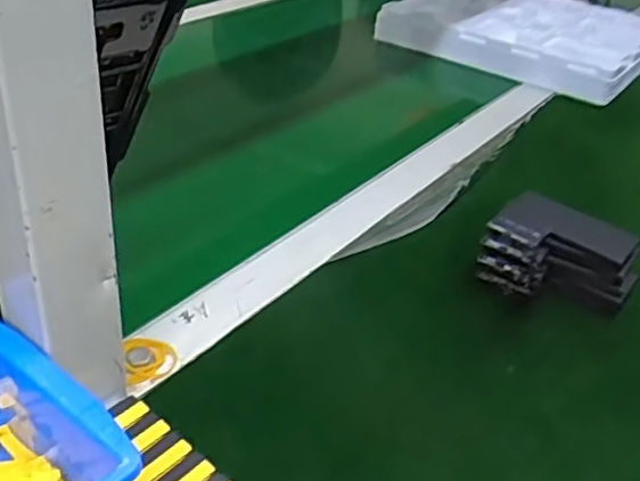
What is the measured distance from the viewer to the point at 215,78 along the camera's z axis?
1.12m

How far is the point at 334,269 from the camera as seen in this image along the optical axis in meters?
0.48

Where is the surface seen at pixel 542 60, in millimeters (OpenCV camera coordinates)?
(253, -204, 775)

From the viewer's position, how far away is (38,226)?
28.2cm

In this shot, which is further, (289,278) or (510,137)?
(510,137)

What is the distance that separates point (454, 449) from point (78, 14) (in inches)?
11.00

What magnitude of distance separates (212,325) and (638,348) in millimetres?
270

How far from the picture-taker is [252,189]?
1.16 meters

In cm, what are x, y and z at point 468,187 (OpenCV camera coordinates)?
(12.5, -4.5, 57.9)

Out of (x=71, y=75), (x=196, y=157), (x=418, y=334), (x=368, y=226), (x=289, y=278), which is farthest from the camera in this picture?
(x=196, y=157)

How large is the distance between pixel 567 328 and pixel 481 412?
9.5 centimetres

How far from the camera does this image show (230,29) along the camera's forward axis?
1433 mm

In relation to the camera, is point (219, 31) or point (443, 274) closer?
point (443, 274)

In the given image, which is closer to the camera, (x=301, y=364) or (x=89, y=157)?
(x=89, y=157)

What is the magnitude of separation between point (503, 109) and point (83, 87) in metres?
0.54

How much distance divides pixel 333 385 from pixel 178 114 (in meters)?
0.86

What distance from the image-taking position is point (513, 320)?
17.77 inches

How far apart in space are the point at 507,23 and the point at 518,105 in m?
0.20

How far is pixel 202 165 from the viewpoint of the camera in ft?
3.85

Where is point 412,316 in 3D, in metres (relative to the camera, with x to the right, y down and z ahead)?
(0.059, 0.048, 0.439)

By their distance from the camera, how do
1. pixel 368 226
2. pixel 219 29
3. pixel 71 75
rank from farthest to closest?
pixel 219 29
pixel 368 226
pixel 71 75

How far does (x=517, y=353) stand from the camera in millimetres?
427

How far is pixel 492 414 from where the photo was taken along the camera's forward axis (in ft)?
1.30
